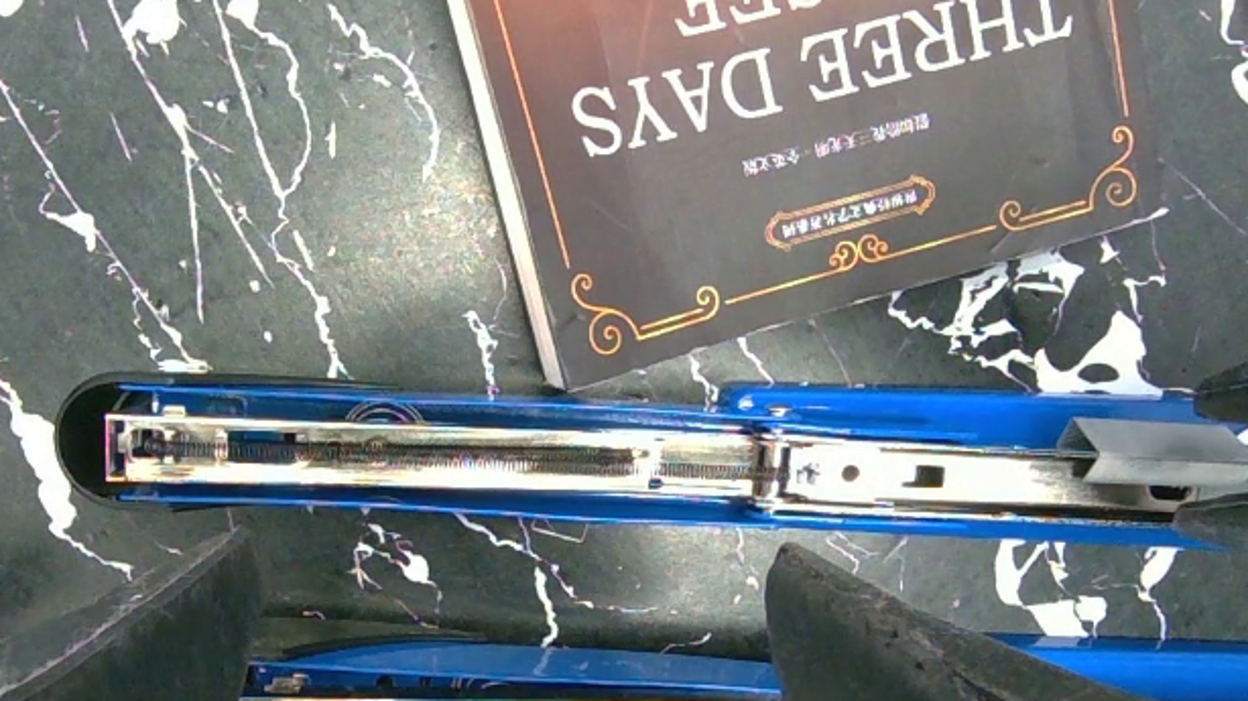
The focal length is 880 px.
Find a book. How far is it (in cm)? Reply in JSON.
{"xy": [797, 133], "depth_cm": 18.4}
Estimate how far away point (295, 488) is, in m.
0.178
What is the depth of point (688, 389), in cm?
20.3
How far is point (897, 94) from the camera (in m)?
0.185
